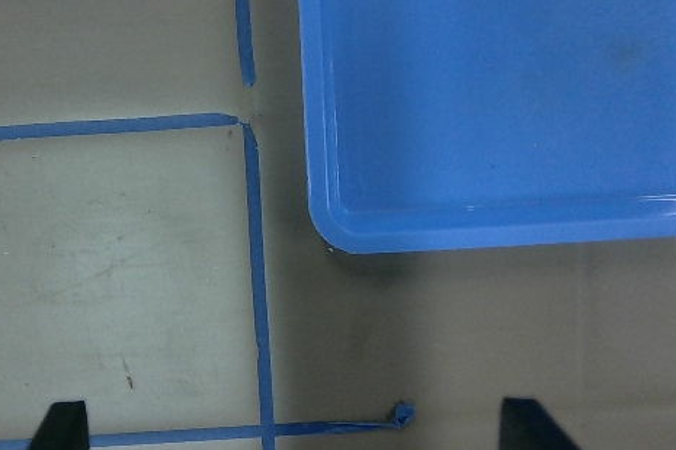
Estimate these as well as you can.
the blue tray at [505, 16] lateral offset from the jaws: 17.4 cm to the right
the blue tray axial distance ahead of gripper: 33.6 cm
in-hand camera vertical offset from the tool axis to the blue tray: 12.9 cm up
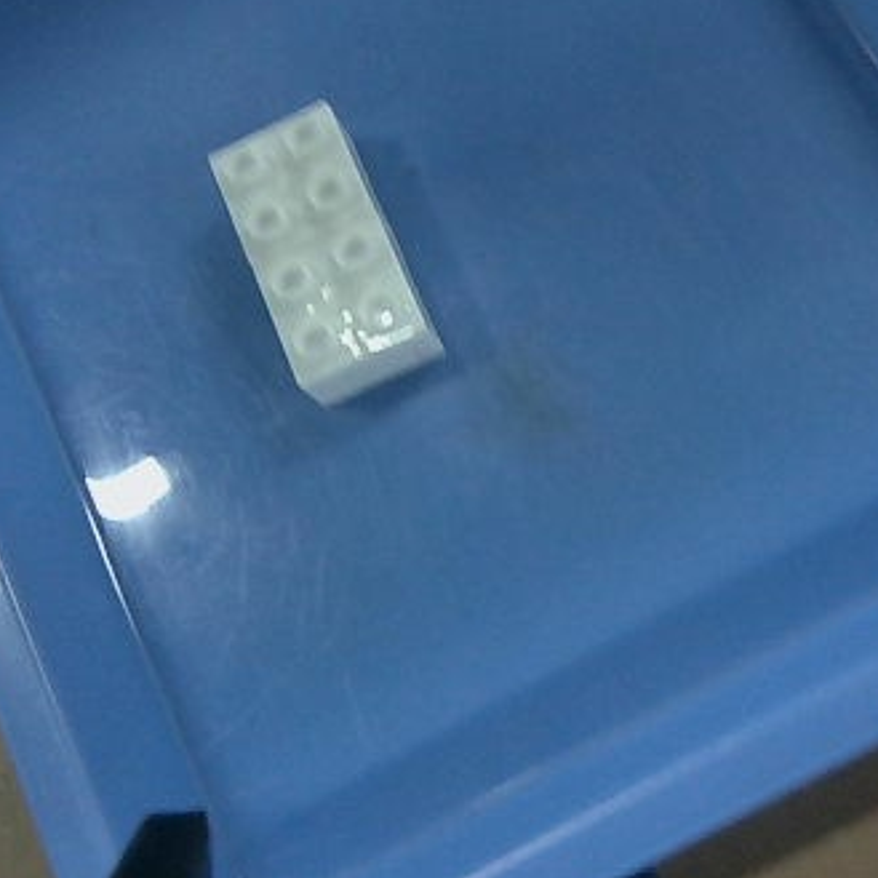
the blue tray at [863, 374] lateral offset from the jaws: 7.0 cm to the right
the blue tray axial distance ahead of gripper: 11.9 cm
in-hand camera vertical offset from the tool axis to the blue tray: 5.1 cm up
